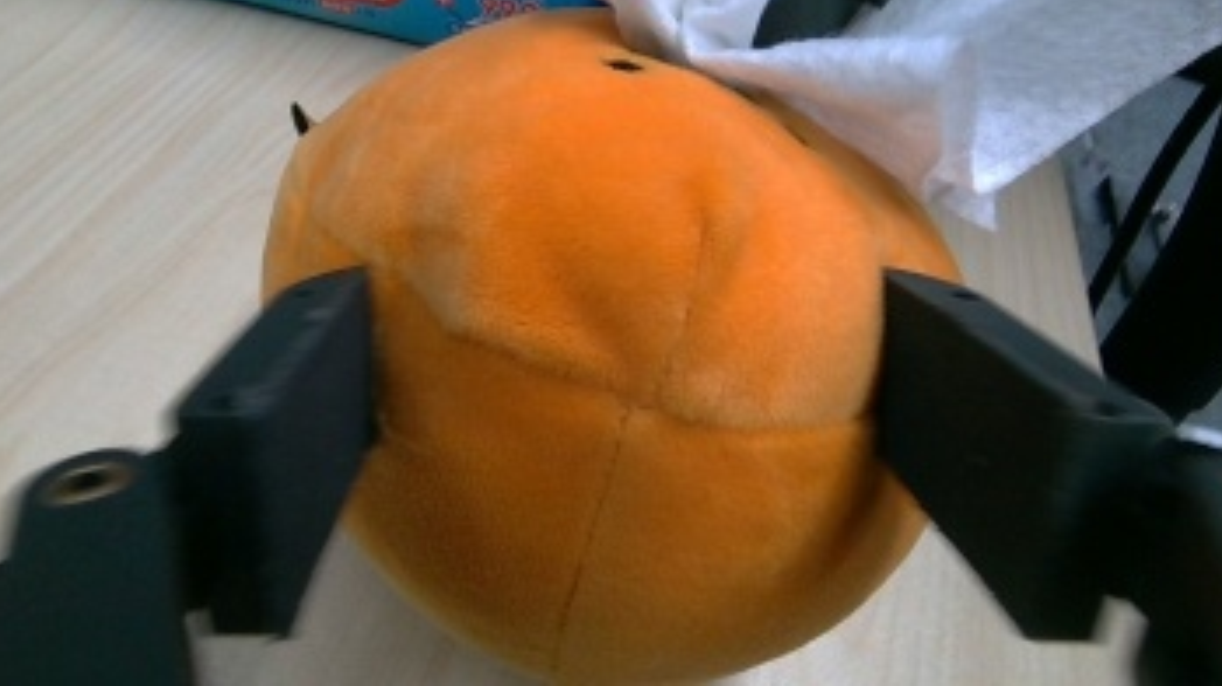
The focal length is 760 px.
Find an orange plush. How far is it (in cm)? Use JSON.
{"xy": [628, 505], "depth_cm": 8.0}
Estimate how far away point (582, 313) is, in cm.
7.8
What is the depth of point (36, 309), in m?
0.194
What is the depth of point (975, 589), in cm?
17.2
